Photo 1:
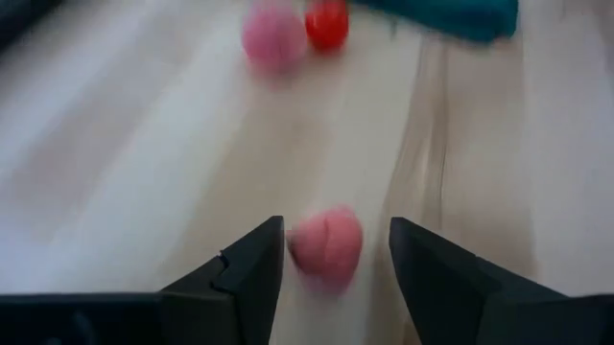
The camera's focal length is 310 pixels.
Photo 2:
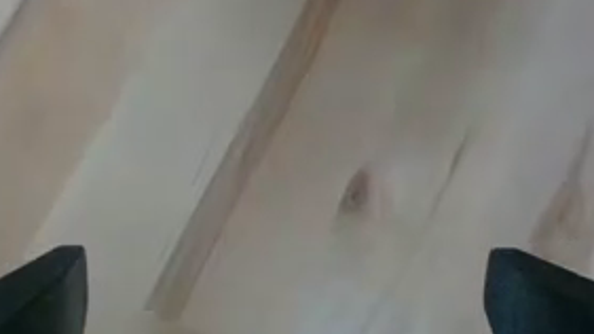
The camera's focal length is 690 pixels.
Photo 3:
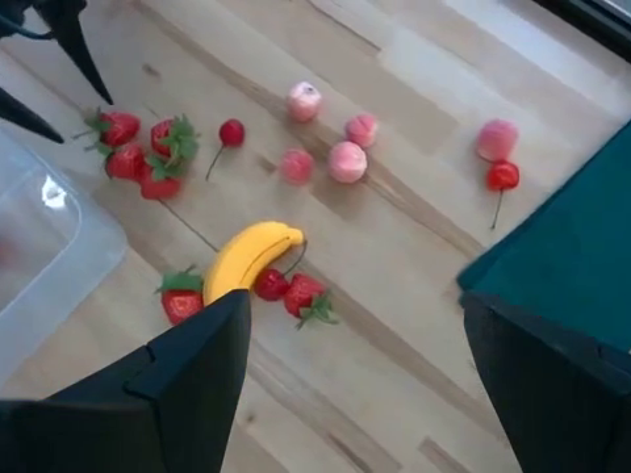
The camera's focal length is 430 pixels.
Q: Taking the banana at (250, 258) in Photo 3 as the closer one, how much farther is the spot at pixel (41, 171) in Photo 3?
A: Depth difference is 60 mm.
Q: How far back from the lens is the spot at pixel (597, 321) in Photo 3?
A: It's roughly 317 mm from the lens.
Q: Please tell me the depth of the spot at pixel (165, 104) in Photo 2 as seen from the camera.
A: Approximately 247 mm.
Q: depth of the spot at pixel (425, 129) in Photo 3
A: The camera is 367 mm from the spot at pixel (425, 129) in Photo 3.
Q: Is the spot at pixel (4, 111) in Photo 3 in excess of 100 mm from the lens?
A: Yes
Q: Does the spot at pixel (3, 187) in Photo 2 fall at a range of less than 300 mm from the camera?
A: Yes
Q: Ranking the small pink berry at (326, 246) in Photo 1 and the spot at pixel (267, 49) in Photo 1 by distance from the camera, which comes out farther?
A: That's the spot at pixel (267, 49) in Photo 1.
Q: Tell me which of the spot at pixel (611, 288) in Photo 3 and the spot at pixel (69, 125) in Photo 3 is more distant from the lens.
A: The spot at pixel (69, 125) in Photo 3, by depth.
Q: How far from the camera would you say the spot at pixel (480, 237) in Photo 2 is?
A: Its depth is about 247 mm.
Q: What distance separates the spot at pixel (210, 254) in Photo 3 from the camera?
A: 360 mm.
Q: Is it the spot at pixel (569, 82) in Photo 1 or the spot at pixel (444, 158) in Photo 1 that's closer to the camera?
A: The closer one is the spot at pixel (444, 158) in Photo 1.
